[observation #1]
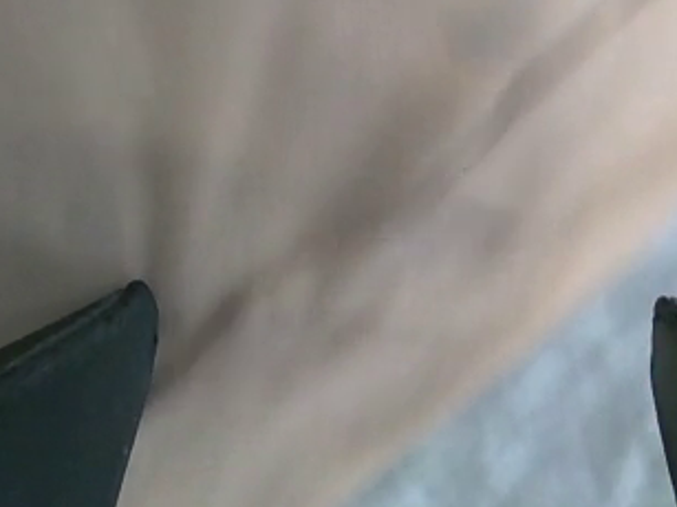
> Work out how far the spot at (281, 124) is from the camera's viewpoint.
15.6 centimetres
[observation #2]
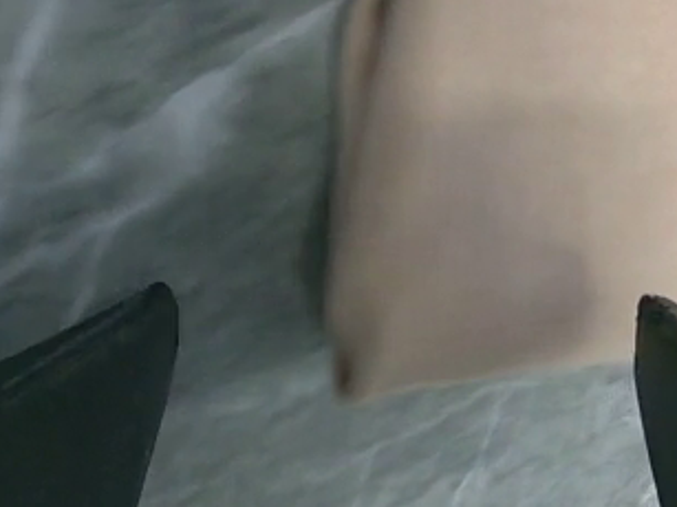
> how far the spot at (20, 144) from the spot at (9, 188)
0.7 centimetres
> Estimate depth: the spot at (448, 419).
20.1 centimetres
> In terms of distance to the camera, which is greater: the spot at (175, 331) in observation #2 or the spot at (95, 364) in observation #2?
The spot at (175, 331) in observation #2
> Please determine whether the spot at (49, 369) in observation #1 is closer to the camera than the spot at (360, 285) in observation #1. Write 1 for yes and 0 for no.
1
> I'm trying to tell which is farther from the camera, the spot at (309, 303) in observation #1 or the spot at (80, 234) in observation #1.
The spot at (309, 303) in observation #1
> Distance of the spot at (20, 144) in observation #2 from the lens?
13.6 centimetres
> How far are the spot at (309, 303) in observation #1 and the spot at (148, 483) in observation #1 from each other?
5.1 centimetres
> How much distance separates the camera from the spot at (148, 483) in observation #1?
18.8 centimetres
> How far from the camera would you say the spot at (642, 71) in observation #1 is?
19.7 centimetres
